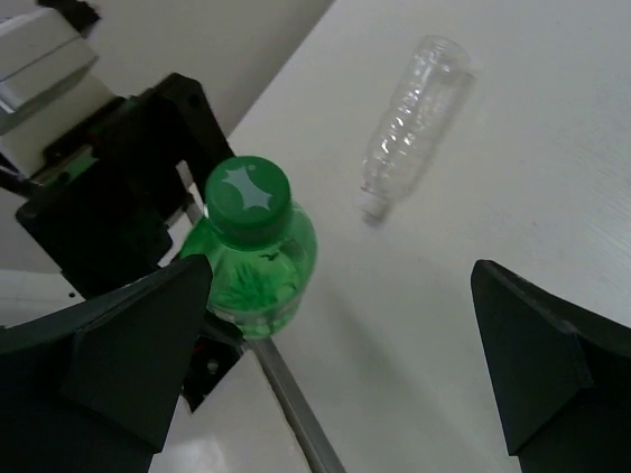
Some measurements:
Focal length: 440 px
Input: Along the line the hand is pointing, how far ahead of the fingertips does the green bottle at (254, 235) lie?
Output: About 1.7cm.
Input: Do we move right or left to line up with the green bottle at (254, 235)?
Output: Left, I think.
